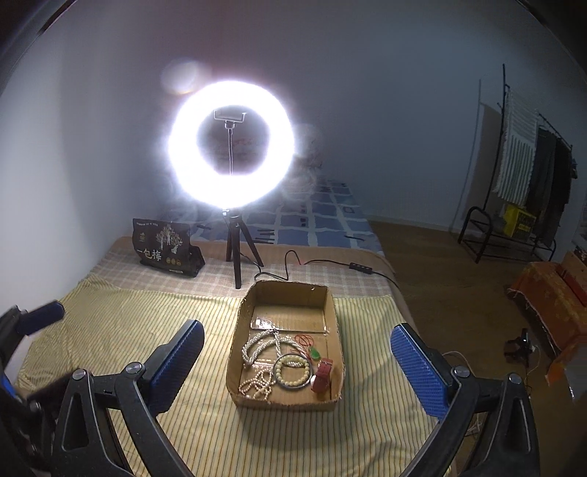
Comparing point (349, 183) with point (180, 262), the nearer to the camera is point (180, 262).
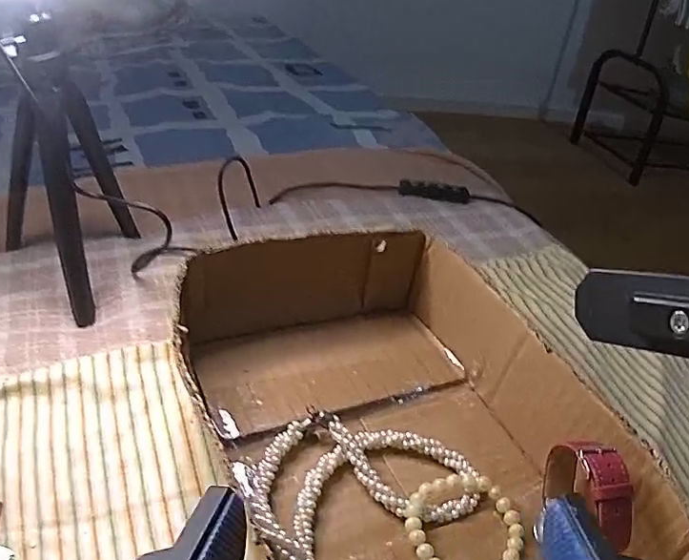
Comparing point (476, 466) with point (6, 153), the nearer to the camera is point (476, 466).
